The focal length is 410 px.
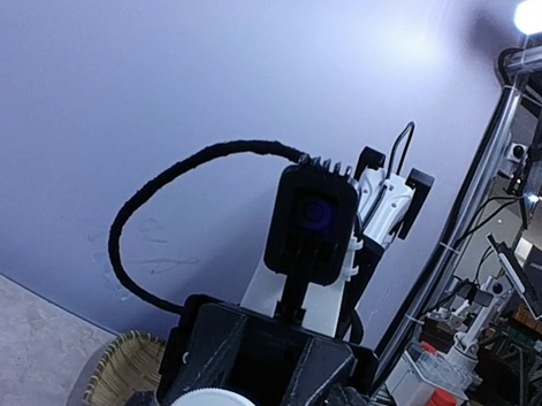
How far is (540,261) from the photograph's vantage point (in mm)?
3648

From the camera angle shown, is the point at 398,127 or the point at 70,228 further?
the point at 398,127

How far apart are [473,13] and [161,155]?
25.29 inches

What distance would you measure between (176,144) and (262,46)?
21.4 cm

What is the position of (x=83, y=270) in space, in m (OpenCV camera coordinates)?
(-0.324, 0.118, 0.648)

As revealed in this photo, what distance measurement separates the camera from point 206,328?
157mm

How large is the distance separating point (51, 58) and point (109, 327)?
0.487 meters

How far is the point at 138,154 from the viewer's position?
635mm

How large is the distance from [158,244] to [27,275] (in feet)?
0.854

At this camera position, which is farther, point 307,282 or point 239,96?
point 239,96

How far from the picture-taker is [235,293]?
685 millimetres

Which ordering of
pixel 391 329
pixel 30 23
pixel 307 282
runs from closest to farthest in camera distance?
pixel 307 282 < pixel 30 23 < pixel 391 329

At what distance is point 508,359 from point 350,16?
13.158 feet

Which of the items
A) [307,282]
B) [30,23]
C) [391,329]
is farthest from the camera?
[391,329]

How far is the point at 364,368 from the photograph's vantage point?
17.9cm

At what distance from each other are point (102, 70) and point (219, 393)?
63.9cm

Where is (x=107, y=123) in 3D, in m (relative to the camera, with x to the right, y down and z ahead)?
(-0.266, -0.131, 0.622)

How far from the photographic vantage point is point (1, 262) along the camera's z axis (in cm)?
62.7

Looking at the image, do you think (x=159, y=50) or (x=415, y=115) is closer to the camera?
(x=159, y=50)

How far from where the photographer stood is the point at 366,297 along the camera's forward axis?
2.333 ft

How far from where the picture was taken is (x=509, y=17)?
2.211 ft

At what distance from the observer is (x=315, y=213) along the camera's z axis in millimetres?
173

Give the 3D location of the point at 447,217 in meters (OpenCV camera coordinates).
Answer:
(0.327, 0.027, 0.709)
